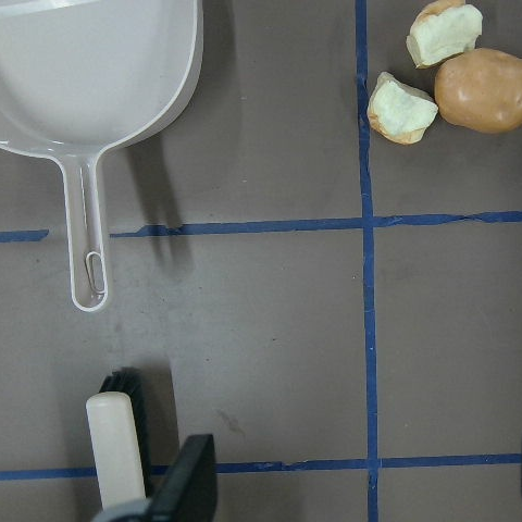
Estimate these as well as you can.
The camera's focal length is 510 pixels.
> fingertips to the potato at pixel column 488, row 89, full move in tool frame pls
Give it in metres.
Right by 0.122 m, up by 0.171 m, forward by 0.284 m
